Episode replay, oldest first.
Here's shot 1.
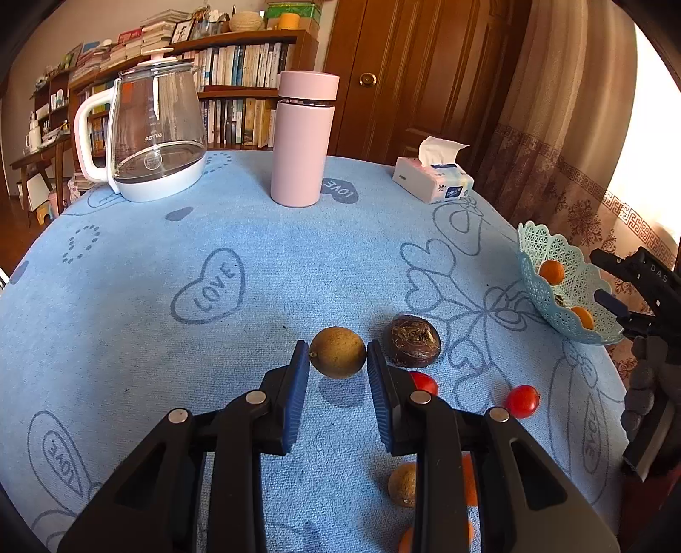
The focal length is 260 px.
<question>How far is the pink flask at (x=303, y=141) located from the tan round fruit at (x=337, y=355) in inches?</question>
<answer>9.2</answer>
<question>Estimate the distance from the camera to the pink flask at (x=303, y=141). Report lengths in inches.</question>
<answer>10.0</answer>
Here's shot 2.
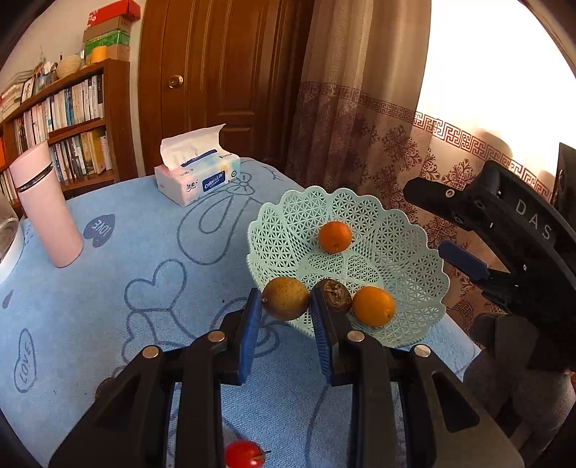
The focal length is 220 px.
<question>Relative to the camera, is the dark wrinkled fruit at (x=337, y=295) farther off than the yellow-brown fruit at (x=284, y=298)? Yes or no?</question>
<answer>yes</answer>
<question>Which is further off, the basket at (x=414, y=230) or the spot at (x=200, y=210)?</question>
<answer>spot at (x=200, y=210)</answer>
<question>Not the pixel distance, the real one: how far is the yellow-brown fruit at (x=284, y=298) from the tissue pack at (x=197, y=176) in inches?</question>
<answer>10.3</answer>
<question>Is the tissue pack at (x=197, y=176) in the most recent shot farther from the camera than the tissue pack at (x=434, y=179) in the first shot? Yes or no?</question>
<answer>no</answer>
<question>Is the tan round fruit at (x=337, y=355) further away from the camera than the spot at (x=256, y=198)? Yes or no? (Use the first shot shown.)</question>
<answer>no</answer>
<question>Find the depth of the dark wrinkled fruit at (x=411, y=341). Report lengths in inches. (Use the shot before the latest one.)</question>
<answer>6.6</answer>
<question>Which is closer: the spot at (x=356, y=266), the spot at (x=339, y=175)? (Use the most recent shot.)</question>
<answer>spot at (x=356, y=266)</answer>
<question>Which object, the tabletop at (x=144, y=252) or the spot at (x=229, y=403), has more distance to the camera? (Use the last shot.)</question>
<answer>tabletop at (x=144, y=252)</answer>
